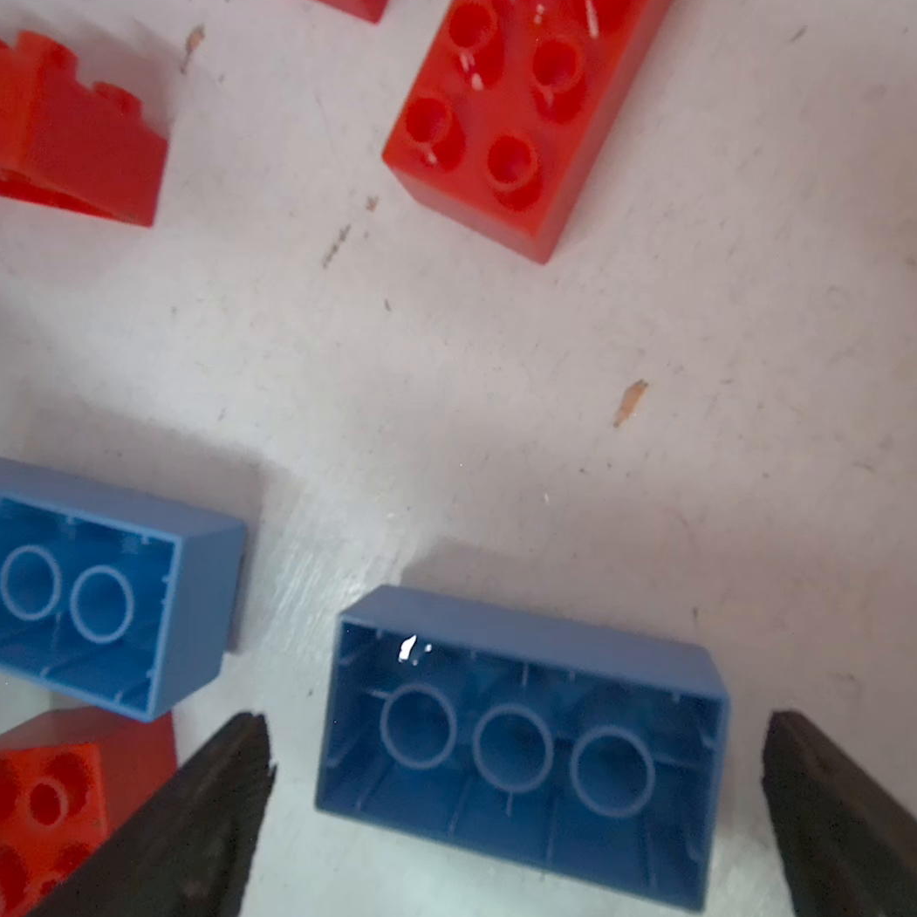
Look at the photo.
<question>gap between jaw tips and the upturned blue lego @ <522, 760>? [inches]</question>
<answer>0.3</answer>
